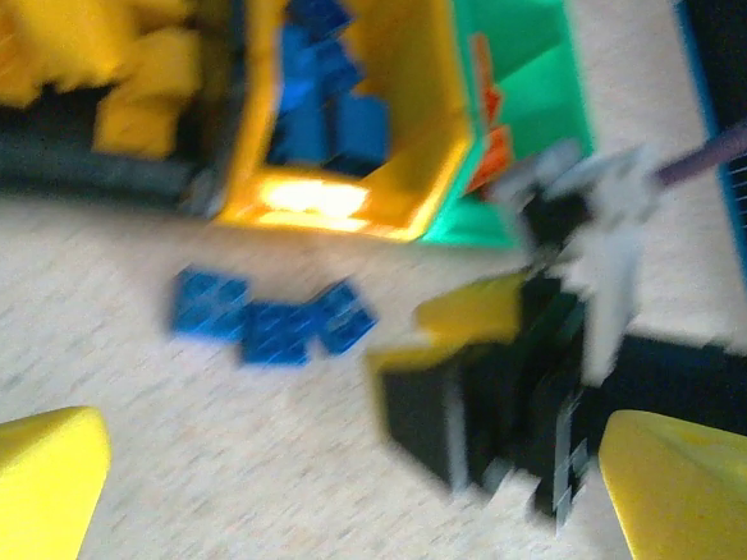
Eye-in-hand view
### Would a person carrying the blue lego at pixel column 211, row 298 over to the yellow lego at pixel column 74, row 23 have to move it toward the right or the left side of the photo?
left

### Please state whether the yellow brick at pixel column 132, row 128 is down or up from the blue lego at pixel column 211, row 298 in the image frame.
up

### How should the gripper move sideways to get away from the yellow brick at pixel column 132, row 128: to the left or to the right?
right

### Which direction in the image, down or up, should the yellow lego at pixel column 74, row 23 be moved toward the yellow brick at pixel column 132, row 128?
down

